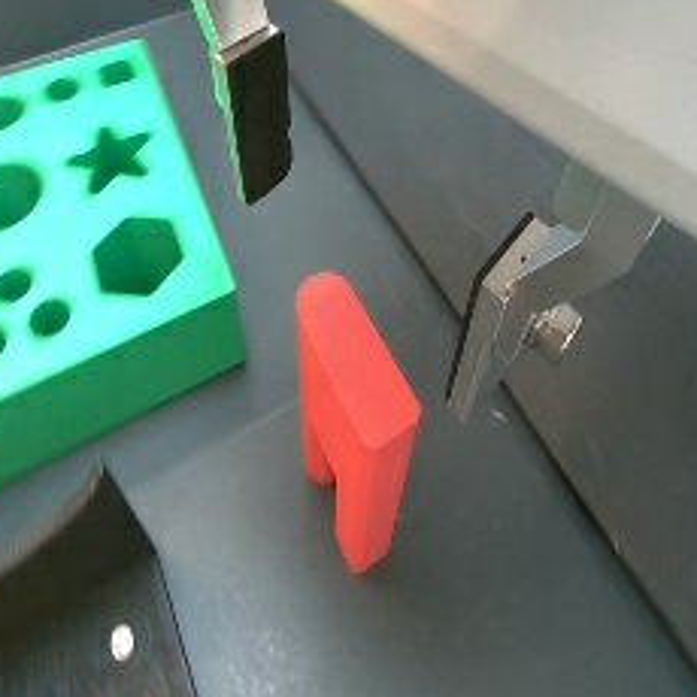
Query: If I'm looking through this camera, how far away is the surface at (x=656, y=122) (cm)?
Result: 6.2 cm
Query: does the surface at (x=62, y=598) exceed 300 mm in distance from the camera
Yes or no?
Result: No
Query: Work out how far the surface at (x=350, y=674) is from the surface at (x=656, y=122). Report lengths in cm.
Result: 21.0 cm
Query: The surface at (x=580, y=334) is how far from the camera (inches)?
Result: 10.3 in
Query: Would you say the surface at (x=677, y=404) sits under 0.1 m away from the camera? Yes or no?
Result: No
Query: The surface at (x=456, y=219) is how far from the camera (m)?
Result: 0.317 m
